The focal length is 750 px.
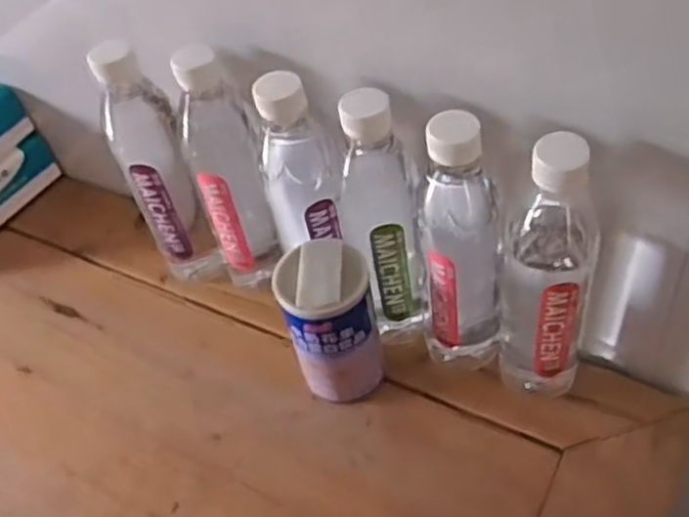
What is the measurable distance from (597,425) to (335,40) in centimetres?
33.1

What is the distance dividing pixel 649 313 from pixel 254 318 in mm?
321

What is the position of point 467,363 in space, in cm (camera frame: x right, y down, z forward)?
(9.8, 8.1, 57.8)

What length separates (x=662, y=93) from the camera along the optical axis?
0.403 meters

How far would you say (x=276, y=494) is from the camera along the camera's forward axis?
1.786ft

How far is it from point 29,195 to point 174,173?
289 mm

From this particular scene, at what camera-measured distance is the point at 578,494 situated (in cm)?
49.9

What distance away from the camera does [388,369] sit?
1.930 ft

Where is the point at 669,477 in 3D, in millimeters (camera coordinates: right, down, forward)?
(227, 151, 498)

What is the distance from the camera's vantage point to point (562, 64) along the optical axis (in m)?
0.442

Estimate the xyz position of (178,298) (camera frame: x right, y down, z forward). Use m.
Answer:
(-0.143, 0.035, 0.676)

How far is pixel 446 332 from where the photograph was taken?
0.542 m

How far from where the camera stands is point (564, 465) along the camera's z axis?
0.517 meters

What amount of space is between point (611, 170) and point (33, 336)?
0.502 m

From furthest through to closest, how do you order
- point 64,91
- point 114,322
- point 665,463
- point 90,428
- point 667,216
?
point 64,91
point 114,322
point 90,428
point 665,463
point 667,216

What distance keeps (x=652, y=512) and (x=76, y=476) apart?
418 millimetres

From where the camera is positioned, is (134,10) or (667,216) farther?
(134,10)

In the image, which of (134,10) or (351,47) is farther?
(134,10)

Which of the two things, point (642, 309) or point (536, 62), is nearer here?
point (536, 62)

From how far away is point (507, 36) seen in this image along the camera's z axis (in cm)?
46.3

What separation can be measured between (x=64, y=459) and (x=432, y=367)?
291 mm

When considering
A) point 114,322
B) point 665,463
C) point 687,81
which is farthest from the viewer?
point 114,322

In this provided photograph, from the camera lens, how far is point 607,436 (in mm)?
523
